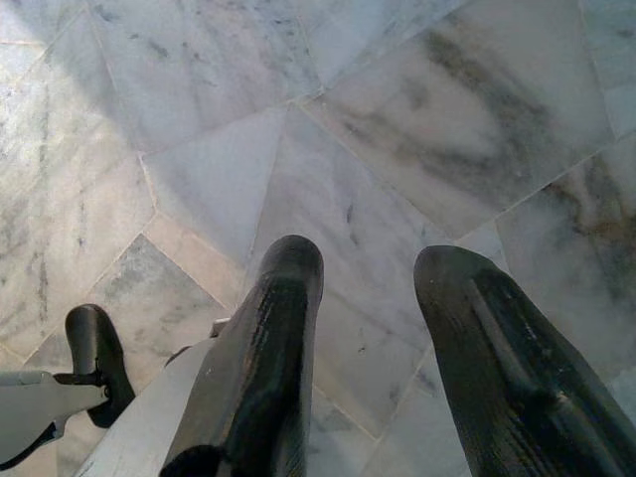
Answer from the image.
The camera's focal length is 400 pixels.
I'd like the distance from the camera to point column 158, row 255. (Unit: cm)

63.3

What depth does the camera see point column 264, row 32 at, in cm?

63.3

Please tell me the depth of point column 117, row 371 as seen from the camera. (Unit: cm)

61.2

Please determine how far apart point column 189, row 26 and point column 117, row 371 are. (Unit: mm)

549

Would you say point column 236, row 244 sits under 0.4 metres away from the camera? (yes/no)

No

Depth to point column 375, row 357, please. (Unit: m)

0.632

